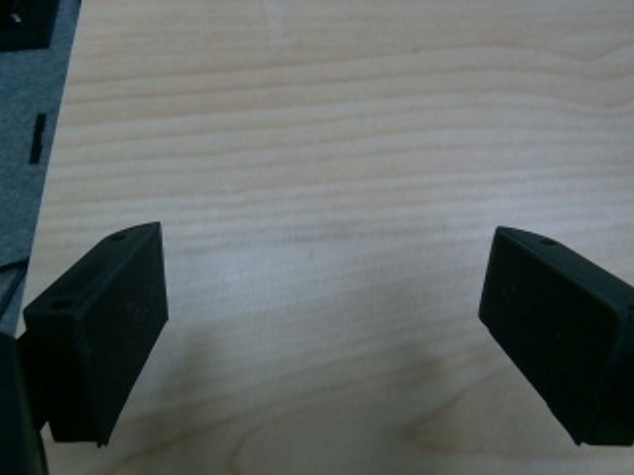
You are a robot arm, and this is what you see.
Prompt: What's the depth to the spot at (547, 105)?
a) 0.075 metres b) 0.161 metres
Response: b

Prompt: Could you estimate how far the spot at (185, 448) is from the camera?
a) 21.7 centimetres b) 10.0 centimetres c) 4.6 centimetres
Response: b

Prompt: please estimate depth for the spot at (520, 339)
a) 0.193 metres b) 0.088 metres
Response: b

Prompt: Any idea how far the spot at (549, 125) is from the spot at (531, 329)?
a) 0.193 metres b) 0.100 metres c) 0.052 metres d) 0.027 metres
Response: b

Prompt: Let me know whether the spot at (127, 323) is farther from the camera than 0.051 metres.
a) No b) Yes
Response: b

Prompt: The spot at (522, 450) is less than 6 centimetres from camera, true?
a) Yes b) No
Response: b

